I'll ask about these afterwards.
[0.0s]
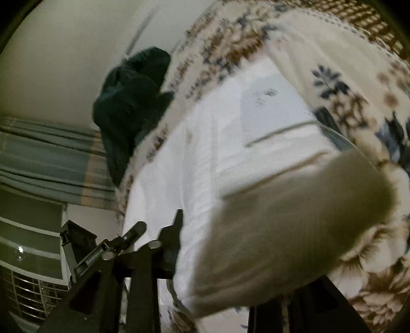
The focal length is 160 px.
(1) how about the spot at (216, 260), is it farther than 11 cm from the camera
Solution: no
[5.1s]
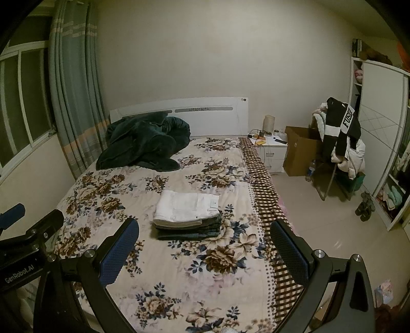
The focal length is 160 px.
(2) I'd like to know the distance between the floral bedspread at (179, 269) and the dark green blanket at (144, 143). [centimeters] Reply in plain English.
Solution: Around 102.3 cm.
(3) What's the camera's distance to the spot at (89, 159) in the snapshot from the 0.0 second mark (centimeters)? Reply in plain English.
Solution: I'd estimate 158.0 cm.
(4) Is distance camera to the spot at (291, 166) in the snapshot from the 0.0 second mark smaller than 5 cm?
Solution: no
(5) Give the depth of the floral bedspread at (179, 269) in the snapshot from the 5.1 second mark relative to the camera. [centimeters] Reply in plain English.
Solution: Roughly 62.8 cm.
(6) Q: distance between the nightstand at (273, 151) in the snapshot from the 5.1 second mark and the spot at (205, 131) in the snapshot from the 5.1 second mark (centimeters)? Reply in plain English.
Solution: Just about 86.0 cm.
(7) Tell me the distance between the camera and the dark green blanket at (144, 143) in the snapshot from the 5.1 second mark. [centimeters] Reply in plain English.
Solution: Depth: 126.2 cm.
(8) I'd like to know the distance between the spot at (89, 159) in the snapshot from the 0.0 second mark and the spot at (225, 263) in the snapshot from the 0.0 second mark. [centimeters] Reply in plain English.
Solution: Estimated: 208.4 cm.
